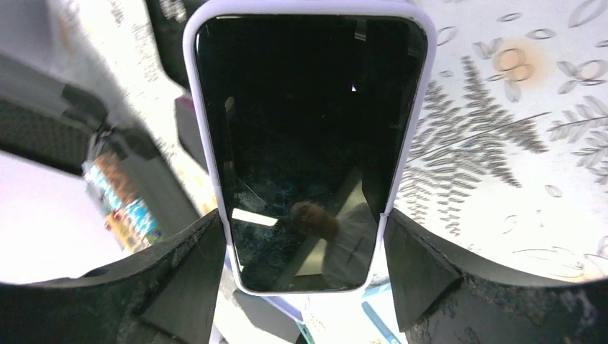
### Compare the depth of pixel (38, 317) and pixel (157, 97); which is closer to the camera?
pixel (38, 317)

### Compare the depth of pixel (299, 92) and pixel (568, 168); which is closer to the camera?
pixel (299, 92)

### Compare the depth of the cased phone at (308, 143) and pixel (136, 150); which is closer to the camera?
the cased phone at (308, 143)

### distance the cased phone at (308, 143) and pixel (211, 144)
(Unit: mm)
34 millimeters

